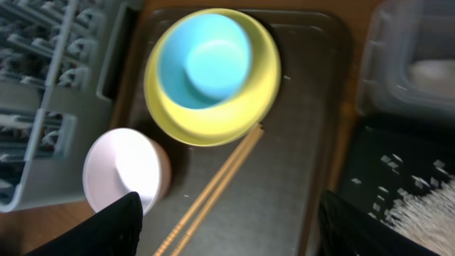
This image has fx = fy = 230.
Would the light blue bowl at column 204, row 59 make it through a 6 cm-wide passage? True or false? False.
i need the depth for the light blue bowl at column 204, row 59 323 mm.
